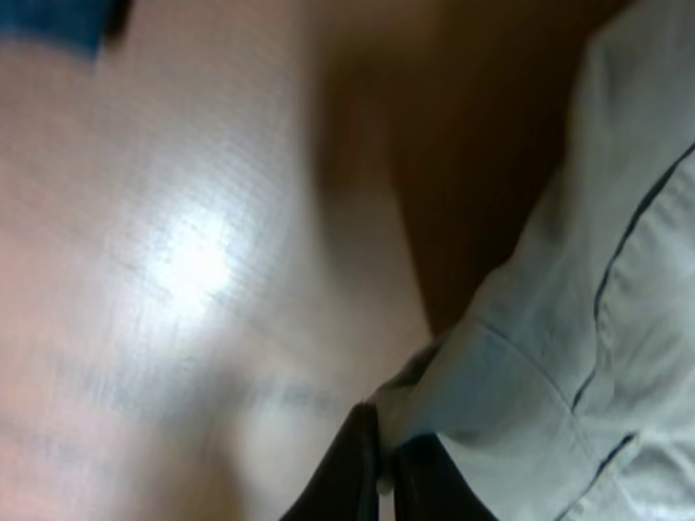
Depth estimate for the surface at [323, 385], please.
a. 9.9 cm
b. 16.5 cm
b
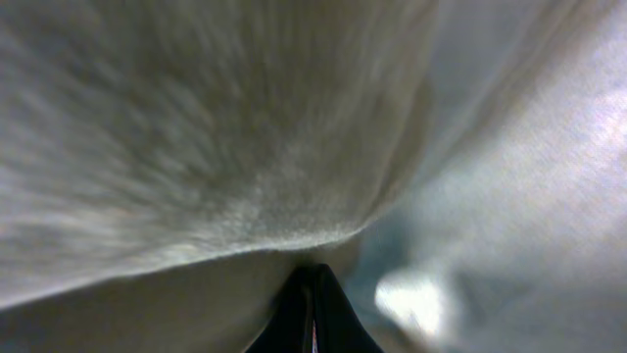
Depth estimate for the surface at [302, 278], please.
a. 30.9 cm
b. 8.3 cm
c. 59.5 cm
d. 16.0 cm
b
